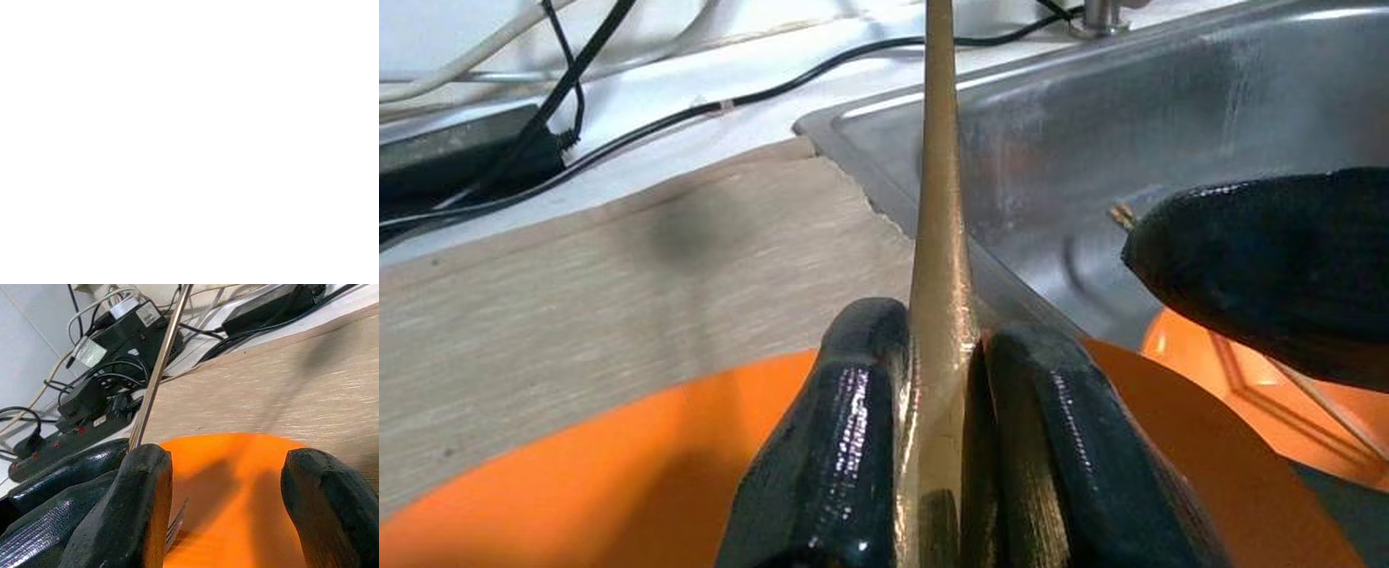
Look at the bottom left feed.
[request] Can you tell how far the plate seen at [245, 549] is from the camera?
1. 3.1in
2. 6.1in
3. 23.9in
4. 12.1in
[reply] 2
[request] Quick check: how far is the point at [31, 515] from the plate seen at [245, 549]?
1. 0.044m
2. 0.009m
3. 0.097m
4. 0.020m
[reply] 3
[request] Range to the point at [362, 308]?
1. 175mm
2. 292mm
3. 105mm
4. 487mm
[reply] 2
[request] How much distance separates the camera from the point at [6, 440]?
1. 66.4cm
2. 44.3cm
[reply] 1
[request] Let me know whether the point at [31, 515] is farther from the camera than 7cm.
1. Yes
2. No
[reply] 1
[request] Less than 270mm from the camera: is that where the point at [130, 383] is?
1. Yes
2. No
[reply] 2
